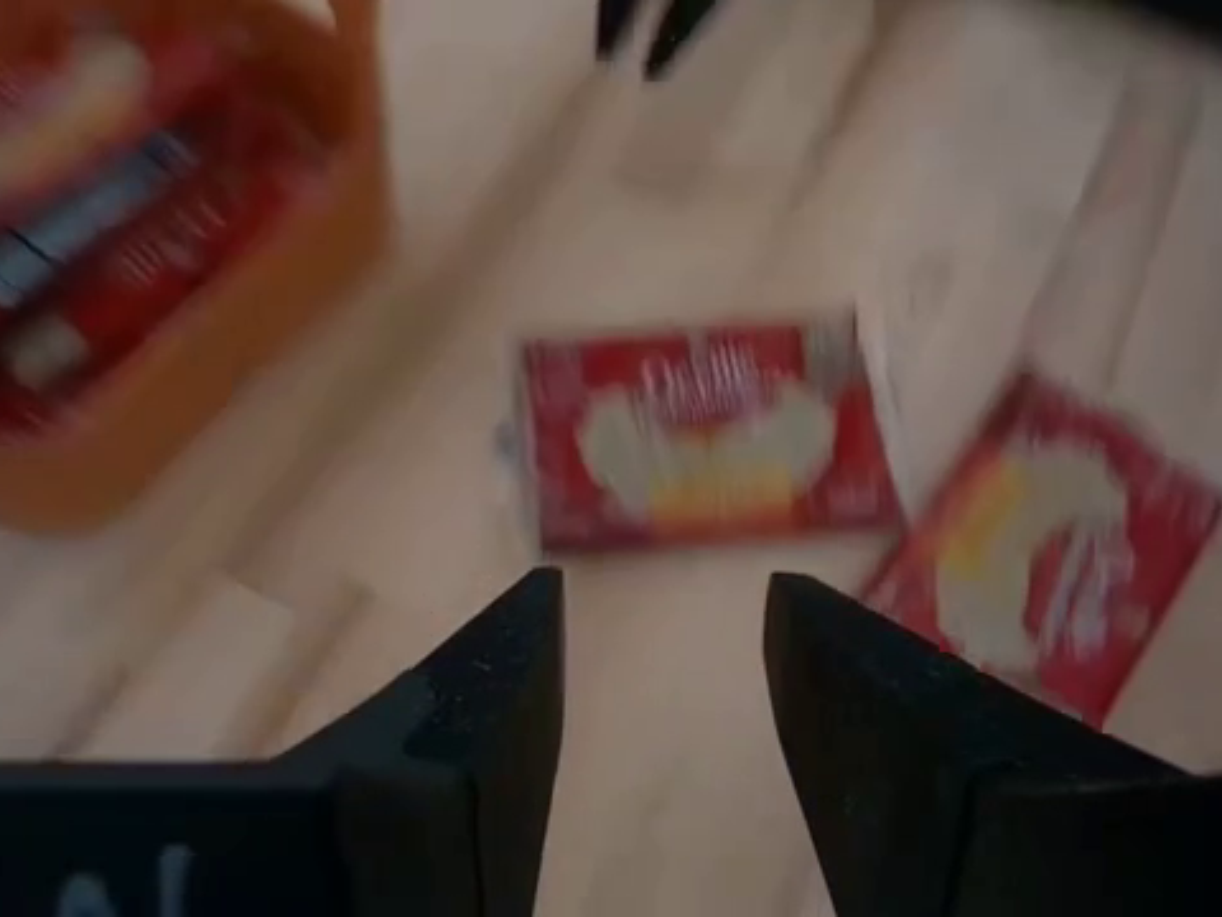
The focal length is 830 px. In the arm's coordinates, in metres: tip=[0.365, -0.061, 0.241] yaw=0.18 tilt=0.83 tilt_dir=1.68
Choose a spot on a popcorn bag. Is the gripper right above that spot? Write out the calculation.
Popcorn bag: pixel (1042, 561)
Spot straight below the gripper: (582, 796)
Offset right in the picture: about 0.197 m
Offset up in the picture: about 0.093 m
Picture right, in the arm's axes = (cos(yaw), sin(yaw)) = (cos(0.18), sin(0.18)) = (0.984, 0.179)
Picture up, in the arm's axes = (-sin(yaw), cos(yaw)) = (-0.179, 0.984)
Move = offset right * picture right + offset up * picture up = 0.197 * (0.984, 0.179) + 0.093 * (-0.179, 0.984) = (0.177, 0.127) m
Goal = tip + move = (0.365, -0.061) + (0.177, 0.127) = (0.542, 0.066) m
Distance to move = sqrt(0.177^2 + 0.127^2) = 0.218 m
Lined up (within 0.02 m)? 0.218 >= 0.02, so no
